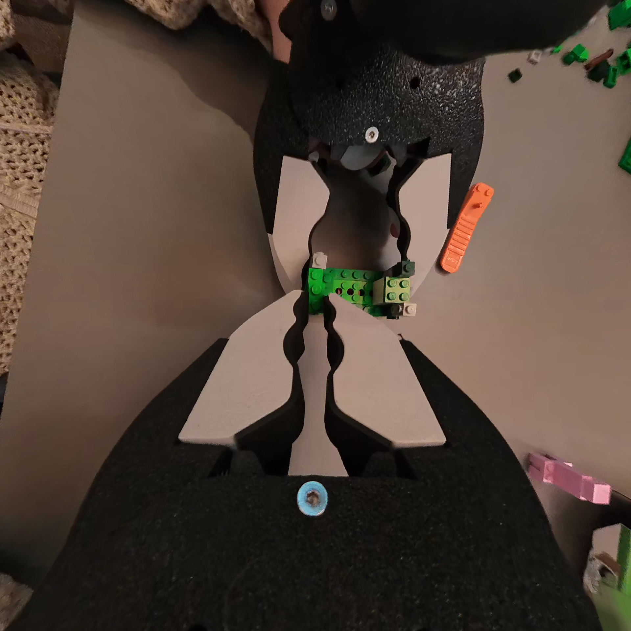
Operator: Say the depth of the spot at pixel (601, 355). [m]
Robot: Roughly 0.226m
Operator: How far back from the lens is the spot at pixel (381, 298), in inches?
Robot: Roughly 6.6in
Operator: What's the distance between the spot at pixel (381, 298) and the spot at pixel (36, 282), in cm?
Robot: Roughly 22.6cm
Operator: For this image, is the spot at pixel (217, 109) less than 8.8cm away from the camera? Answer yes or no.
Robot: No
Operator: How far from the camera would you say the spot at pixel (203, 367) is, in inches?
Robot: Roughly 3.2in
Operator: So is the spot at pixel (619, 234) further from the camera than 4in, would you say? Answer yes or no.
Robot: Yes
